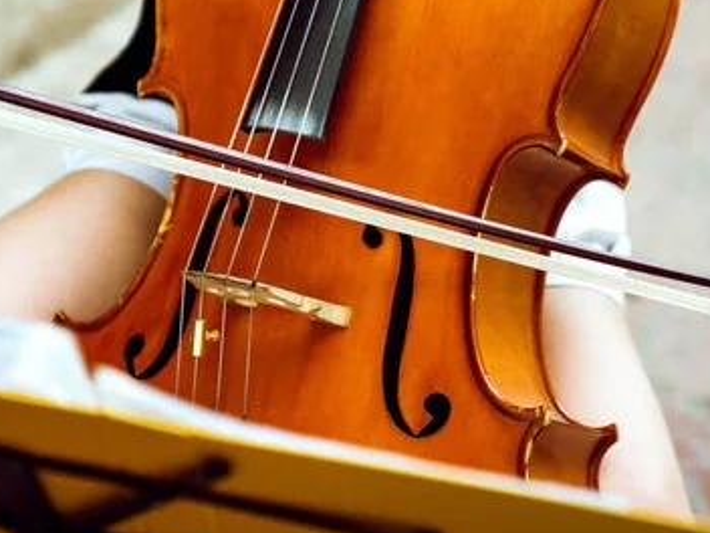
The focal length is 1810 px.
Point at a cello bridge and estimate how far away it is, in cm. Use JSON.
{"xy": [269, 297], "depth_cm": 95.2}
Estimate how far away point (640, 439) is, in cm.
100.9
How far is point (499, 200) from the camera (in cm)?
102.0
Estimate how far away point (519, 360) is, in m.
1.001
